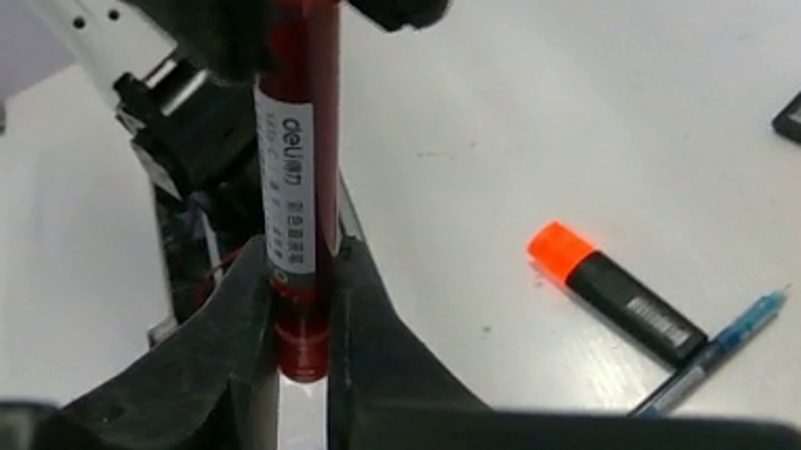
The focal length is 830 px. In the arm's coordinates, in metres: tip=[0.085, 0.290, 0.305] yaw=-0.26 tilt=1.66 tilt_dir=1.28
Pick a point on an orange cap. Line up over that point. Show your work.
Orange cap: at (560, 251)
Where the gripper would land: (309, 257)
Offset right in the image ≈ 0.023 m
Offset up in the image ≈ 0.191 m
Image right, in the arm's axes = (cos(yaw), sin(yaw)) = (cos(-0.26), sin(-0.26)) = (0.966, -0.257)
Image up, in the arm's axes = (-sin(yaw), cos(yaw)) = (0.257, 0.966)
Move = offset right · image right + offset up · image up = 0.023 · (0.966, -0.257) + 0.191 · (0.257, 0.966) = (0.071, 0.179) m
Goal = tip + move = (0.085, 0.290) + (0.071, 0.179) = (0.156, 0.469) m
Distance to move = √(0.071² + 0.179²) = 0.193 m
Lined up before moving (within 0.02 m)? 0.193 ≥ 0.02, so no
